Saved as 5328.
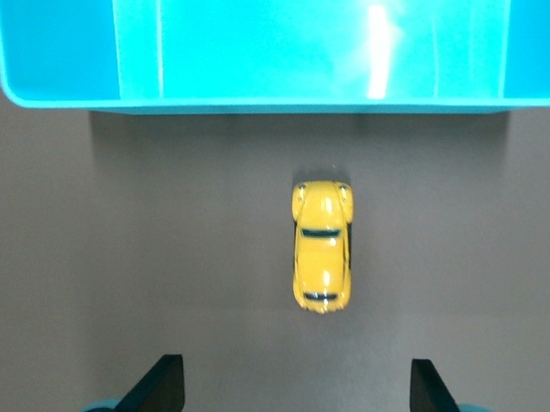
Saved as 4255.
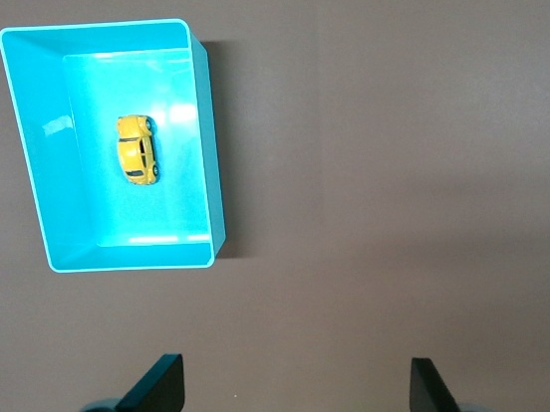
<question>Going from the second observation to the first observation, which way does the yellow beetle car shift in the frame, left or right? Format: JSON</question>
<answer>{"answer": "right"}</answer>
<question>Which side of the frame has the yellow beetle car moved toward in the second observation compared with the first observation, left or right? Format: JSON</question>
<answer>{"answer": "left"}</answer>
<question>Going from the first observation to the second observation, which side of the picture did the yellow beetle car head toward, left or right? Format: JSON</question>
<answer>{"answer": "left"}</answer>
